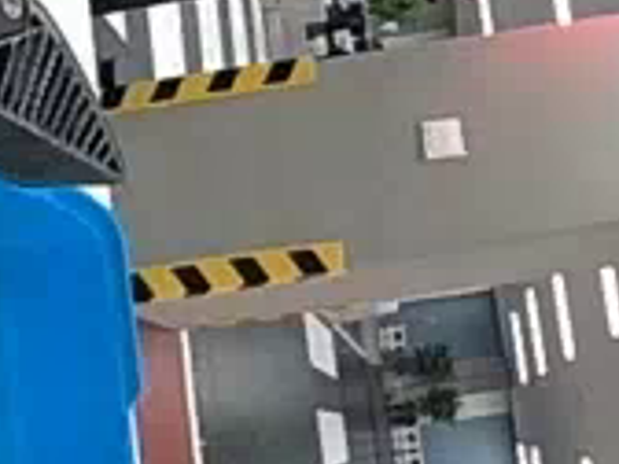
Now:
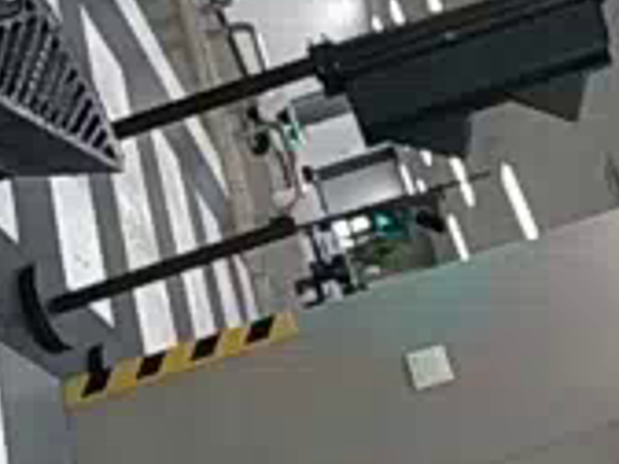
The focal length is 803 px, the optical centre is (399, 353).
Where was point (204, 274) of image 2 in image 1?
[218, 1]
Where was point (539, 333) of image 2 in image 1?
[556, 124]
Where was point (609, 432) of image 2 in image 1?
[596, 234]
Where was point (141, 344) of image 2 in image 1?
[152, 65]
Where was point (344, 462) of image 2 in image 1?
[345, 218]
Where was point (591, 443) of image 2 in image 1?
[577, 242]
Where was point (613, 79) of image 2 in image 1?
out of view
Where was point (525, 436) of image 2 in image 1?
[521, 223]
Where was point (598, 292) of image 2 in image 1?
out of view
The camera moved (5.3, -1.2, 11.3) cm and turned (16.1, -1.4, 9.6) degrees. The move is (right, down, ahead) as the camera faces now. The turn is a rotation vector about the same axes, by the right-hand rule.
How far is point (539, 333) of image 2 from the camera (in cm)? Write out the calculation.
Match in image 1: (556, 124)
Lens distortion: small
Without the rotation = (556, 124) rotated by (-16.1, 1.4, -9.6) degrees = (549, 331)
Parallax in x = 549 − 539 = 10 px
Pixels from centre = 549 − 399 = 150 px
Depth = (focal length × move right − pixels from centre × move ahead) ÷ parallax = (803 × 5.3 − 150 × 11.3) ÷ 10 = (4255.9 − 1695) ÷ 10 = 2560.9 ÷ 10 = 256.1 cm
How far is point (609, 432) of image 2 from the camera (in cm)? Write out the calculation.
Match in image 1: (596, 234)
Lens distortion: small
Without the rotation = (596, 234) rotated by (-16.1, 1.4, -9.6) degrees = (612, 427)
Parallax in y = 427 − 432 = -5 px, too small to triangulate
Estimated depth ≈ 248.5 cm
